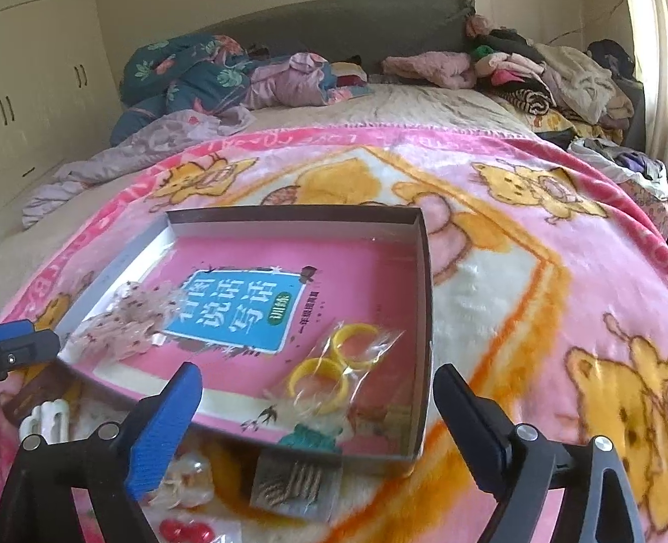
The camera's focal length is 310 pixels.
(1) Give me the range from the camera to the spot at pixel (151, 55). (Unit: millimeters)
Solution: 973 millimeters
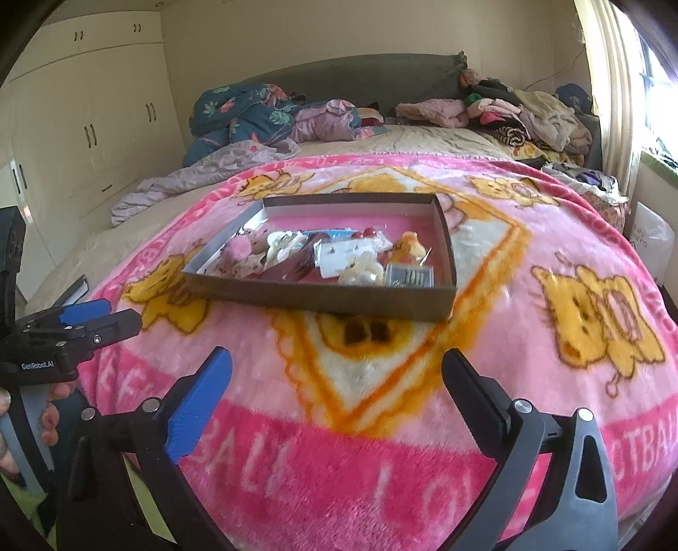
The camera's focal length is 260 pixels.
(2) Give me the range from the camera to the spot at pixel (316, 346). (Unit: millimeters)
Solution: 229 millimeters
